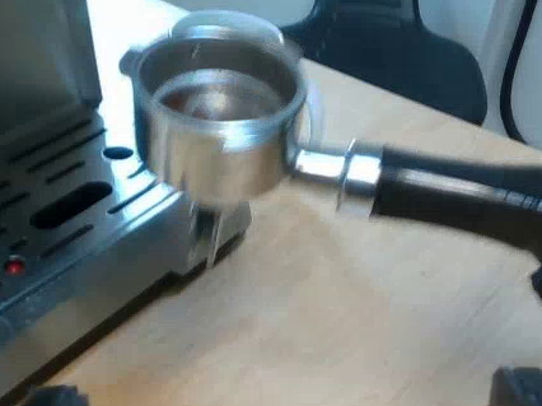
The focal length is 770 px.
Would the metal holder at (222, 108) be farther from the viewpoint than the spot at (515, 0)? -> No
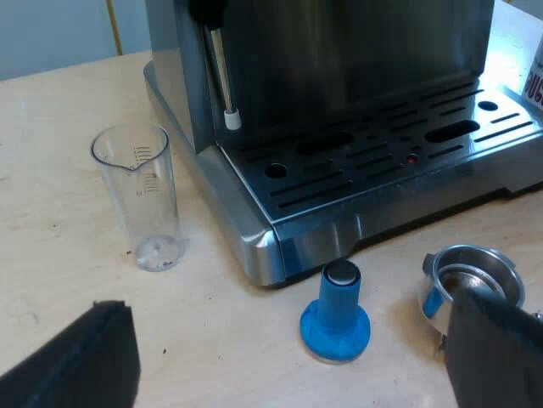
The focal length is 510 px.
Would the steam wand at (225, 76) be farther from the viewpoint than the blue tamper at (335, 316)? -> Yes
